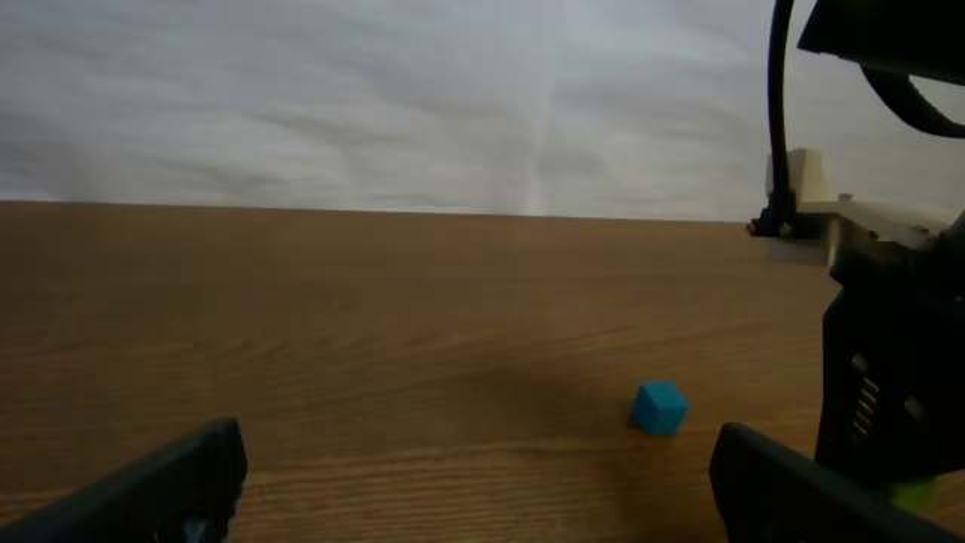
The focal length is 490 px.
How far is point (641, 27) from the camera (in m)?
0.590
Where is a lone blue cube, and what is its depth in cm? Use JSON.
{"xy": [659, 408], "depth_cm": 34.1}
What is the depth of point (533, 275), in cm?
53.9
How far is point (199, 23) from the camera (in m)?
0.493
